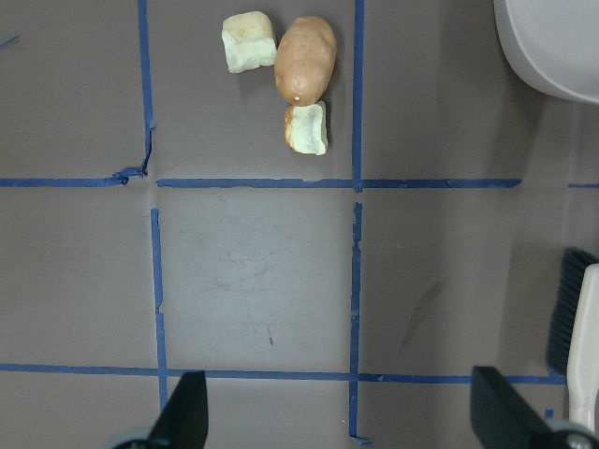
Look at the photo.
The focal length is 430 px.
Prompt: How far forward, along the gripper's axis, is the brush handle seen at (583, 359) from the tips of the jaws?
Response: 29 centimetres forward.

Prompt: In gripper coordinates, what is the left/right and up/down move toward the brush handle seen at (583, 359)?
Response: Move 28 centimetres right and 12 centimetres down.

